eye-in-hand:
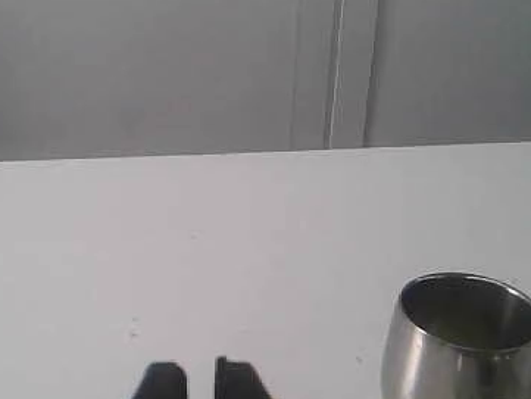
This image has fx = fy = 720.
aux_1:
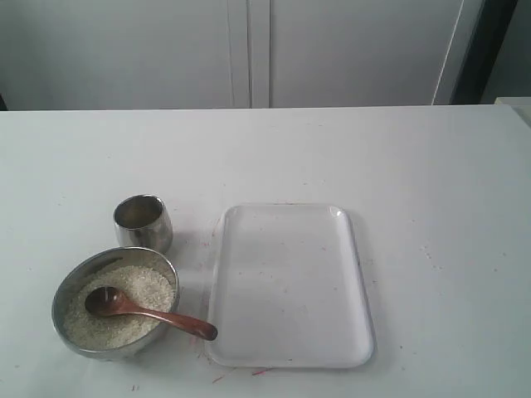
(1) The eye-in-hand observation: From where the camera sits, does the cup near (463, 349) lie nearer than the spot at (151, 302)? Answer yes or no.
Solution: Yes
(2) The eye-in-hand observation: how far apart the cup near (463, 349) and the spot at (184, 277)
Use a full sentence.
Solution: The cup near (463, 349) and the spot at (184, 277) sit about 23.5 cm from each other.
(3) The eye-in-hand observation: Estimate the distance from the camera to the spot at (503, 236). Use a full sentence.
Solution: The spot at (503, 236) lies at roughly 61.9 cm from the camera.
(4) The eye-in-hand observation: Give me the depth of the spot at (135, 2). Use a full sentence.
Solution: The z-distance from the camera to the spot at (135, 2) is 98.2 cm.
